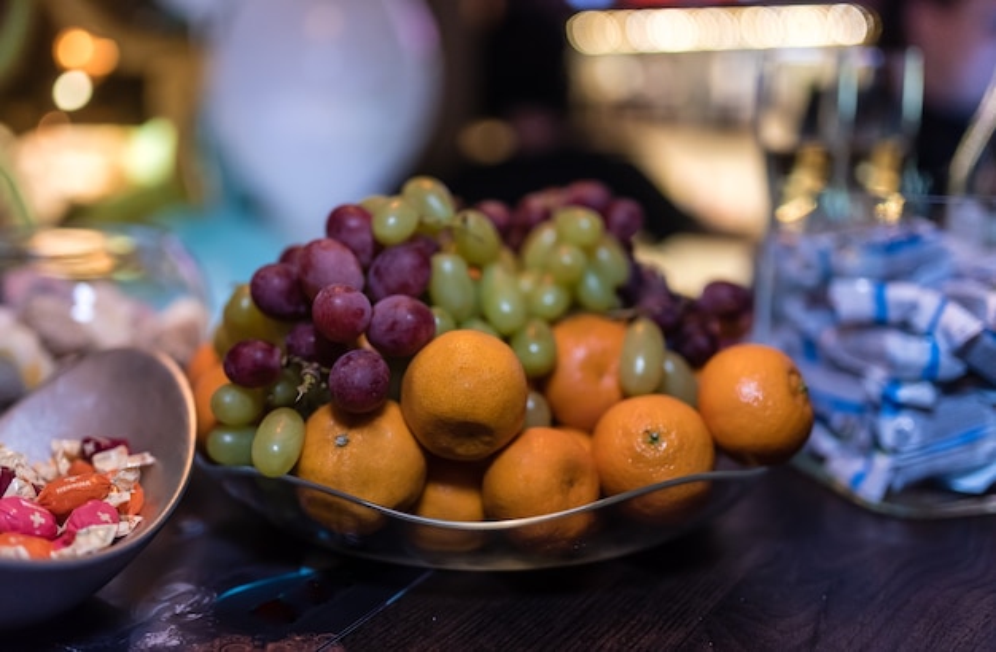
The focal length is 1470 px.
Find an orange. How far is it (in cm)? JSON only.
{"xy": [465, 395], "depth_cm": 69.9}
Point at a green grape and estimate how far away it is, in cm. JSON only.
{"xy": [641, 358], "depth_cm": 77.5}
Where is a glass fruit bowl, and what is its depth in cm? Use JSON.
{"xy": [479, 536], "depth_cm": 71.2}
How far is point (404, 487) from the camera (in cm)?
72.0
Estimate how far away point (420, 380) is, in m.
0.71
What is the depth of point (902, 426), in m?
0.81
